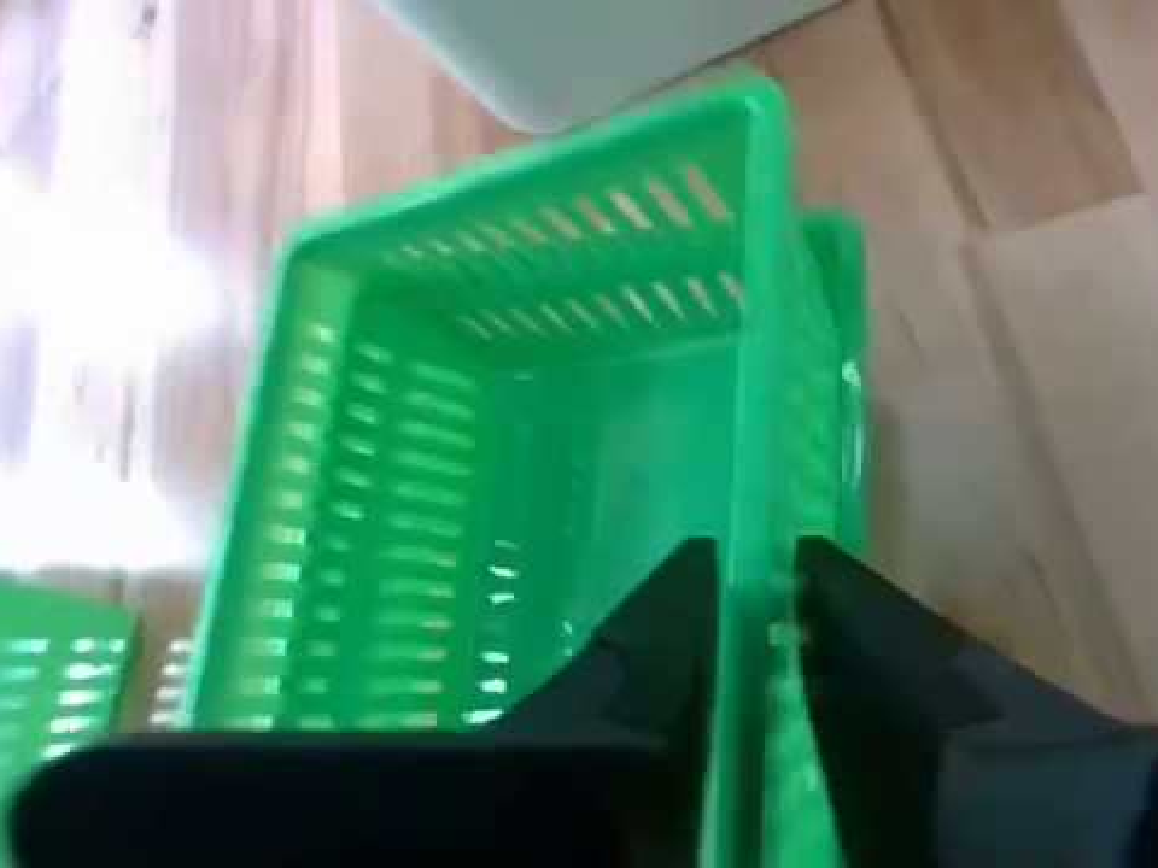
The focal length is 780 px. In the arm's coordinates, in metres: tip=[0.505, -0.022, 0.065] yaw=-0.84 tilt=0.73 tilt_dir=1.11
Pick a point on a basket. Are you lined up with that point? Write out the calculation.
Basket: pixel (20, 647)
Going straight down, the gripper lands at: (765, 576)
Error right in the image ≈ -0.225 m
Error up in the image ≈ -0.002 m
Image right, in the arm's axes = (cos(yaw), sin(yaw)) = (cos(-0.84), sin(-0.84)) = (0.667, -0.745)
Image up, in the arm's axes = (-sin(yaw), cos(yaw)) = (0.745, 0.667)
Move = error right × image right + error up × image up = -0.225 × (0.667, -0.745) + (-0.002) × (0.745, 0.667) = (-0.152, 0.166) m
Target = tip + move = (0.505, -0.022) + (-0.152, 0.166) = (0.353, 0.144) m
Length of the move = √((-0.152)² + 0.166²) = 0.225 m
Lined up (within 0.02 m)? 0.225 ≥ 0.02, so no
